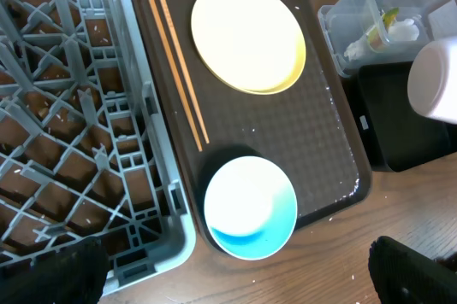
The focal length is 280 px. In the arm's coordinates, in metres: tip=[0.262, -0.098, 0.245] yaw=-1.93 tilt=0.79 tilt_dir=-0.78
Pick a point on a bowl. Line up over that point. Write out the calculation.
Bowl: pixel (251, 201)
Going straight down, the gripper lands at: (150, 233)
Error right in the image ≈ 0.127 m
Error up in the image ≈ 0.041 m
Image right, in the arm's axes = (cos(yaw), sin(yaw)) = (cos(-1.93), sin(-1.93)) = (-0.352, -0.936)
Image up, in the arm's axes = (-sin(yaw), cos(yaw)) = (0.936, -0.352)
Move = error right * image right + error up * image up = 0.127 * (-0.352, -0.936) + 0.041 * (0.936, -0.352) = (-0.006, -0.133) m
Target = tip + move = (0.262, -0.098) + (-0.006, -0.133) = (0.256, -0.231) m
Distance to move = sqrt((-0.006)^2 + (-0.133)^2) = 0.133 m
Lined up before moving (within 0.02 m)? 0.133 >= 0.02, so no
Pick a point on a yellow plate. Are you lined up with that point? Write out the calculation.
Yellow plate: pixel (248, 38)
Going straight down, the gripper lands at: (150, 233)
Error right in the image ≈ 0.121 m
Error up in the image ≈ 0.287 m
Image right, in the arm's axes = (cos(yaw), sin(yaw)) = (cos(-1.93), sin(-1.93)) = (-0.352, -0.936)
Image up, in the arm's axes = (-sin(yaw), cos(yaw)) = (0.936, -0.352)
Move = error right * image right + error up * image up = 0.121 * (-0.352, -0.936) + 0.287 * (0.936, -0.352) = (0.226, -0.214) m
Target = tip + move = (0.262, -0.098) + (0.226, -0.214) = (0.488, -0.312) m
Distance to move = sqrt(0.226^2 + (-0.214)^2) = 0.311 m
Lined up (within 0.02 m)? 0.311 >= 0.02, so no
